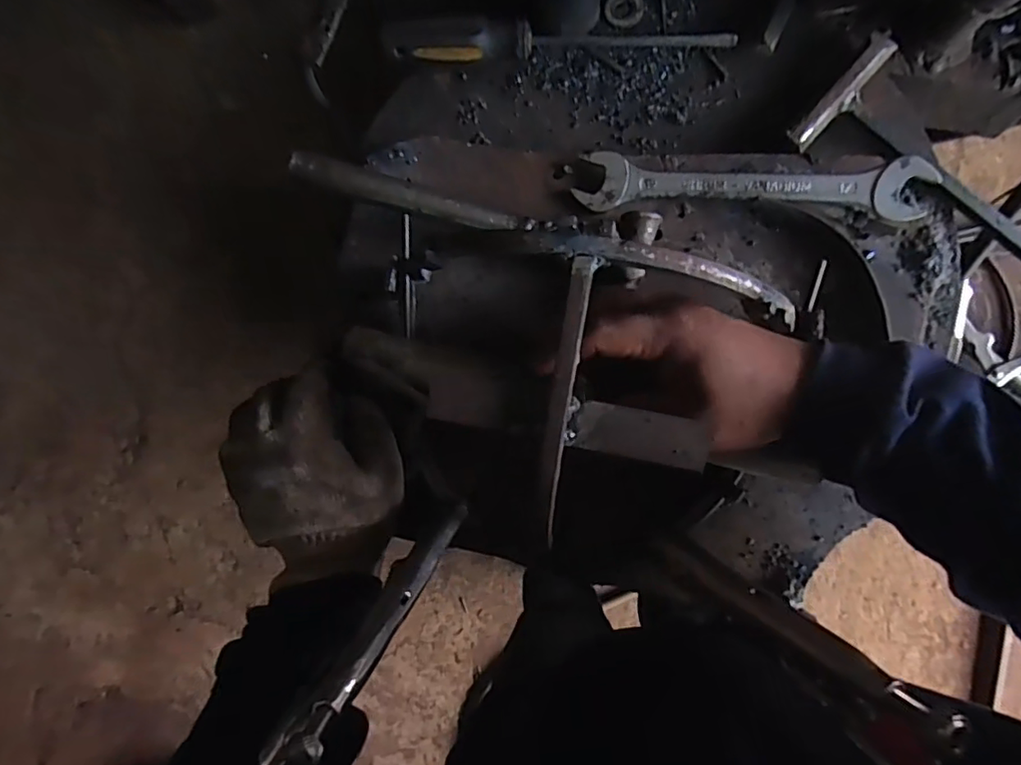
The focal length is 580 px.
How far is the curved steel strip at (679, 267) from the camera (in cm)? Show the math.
Edge pixels: (526, 233), (795, 317)
Physical span ≈ 13.7 cm
Span in the image = √((795 - 526)² + (317 - 233)²) = 282 px
Distance = focal length × physical span / span in the image = 580 × 13.7 / 282 = 28.2 cm
